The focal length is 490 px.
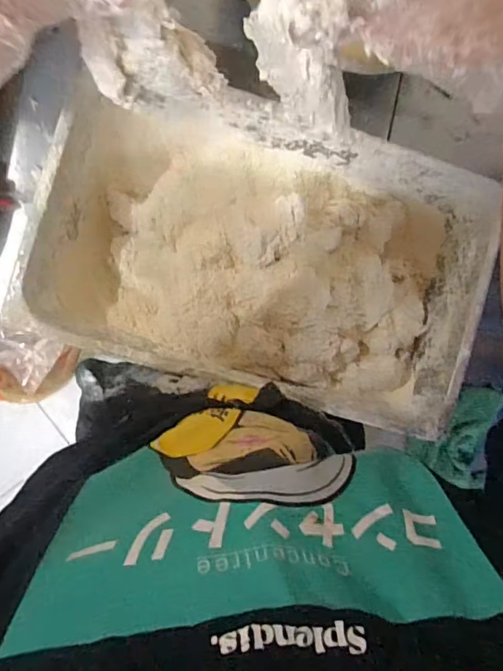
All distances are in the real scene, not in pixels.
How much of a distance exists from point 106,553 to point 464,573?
17.7 cm

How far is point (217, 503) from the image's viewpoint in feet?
0.874

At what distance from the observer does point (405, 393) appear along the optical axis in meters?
0.644

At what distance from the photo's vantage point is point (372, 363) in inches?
25.30

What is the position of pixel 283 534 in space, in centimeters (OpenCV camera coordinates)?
(1.6, 9.8, 24.6)

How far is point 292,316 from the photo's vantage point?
575 mm

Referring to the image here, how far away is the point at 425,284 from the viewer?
0.680 meters

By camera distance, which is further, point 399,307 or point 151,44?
point 399,307

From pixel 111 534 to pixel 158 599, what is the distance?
51 millimetres

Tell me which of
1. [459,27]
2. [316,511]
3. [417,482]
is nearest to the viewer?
[459,27]

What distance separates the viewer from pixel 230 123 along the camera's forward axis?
23.29 inches

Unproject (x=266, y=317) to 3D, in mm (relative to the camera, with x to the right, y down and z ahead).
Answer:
(18, -22, 588)

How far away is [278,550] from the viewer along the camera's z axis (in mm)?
237

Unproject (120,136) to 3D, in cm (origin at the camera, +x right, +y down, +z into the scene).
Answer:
(-16.4, -24.9, 60.5)

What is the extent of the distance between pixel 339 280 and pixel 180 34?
0.363 metres

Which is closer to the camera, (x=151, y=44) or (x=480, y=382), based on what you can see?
(x=151, y=44)

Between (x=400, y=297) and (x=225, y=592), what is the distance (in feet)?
1.675

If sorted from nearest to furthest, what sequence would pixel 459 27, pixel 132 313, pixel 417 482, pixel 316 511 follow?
1. pixel 459 27
2. pixel 316 511
3. pixel 417 482
4. pixel 132 313

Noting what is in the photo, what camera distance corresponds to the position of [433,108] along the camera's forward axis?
2.121 ft

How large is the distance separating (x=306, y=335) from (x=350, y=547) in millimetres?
351

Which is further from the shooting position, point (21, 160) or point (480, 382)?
point (21, 160)

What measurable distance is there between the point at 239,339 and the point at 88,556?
14.10 inches

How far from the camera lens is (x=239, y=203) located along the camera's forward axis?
64.6 cm
